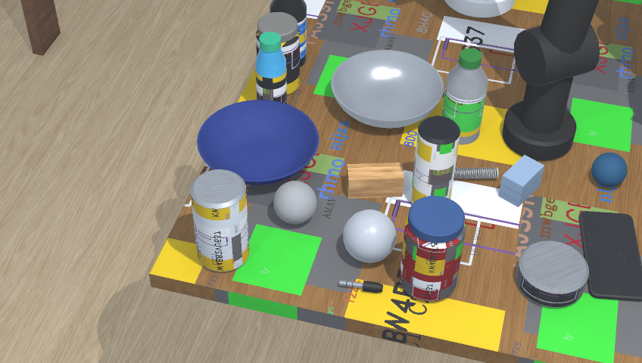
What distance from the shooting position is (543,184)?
4.536ft

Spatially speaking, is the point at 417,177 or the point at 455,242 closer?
the point at 455,242

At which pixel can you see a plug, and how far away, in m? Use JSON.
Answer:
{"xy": [365, 286], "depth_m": 1.235}

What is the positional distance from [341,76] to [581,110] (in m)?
0.358

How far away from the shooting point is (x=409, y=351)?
2229 mm

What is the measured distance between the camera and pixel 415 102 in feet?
4.904

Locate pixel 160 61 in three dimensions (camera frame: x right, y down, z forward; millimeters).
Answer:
(-471, -351, 2951)

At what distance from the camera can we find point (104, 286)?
234.7 cm

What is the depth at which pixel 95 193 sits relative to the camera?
2562 mm

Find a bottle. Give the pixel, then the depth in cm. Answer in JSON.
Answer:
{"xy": [466, 94], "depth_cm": 137.3}

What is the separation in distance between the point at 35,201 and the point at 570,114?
1.548m

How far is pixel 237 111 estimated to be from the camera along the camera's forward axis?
1434 millimetres

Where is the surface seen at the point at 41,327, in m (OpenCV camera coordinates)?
(-0.627, 0.328, 2.261)

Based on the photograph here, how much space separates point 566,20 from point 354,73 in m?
0.363

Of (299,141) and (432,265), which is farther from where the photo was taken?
(299,141)

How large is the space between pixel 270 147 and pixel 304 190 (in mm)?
150

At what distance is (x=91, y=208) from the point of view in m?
2.526

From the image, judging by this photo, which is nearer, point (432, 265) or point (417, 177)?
point (432, 265)

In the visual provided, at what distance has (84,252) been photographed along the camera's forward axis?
2.422m
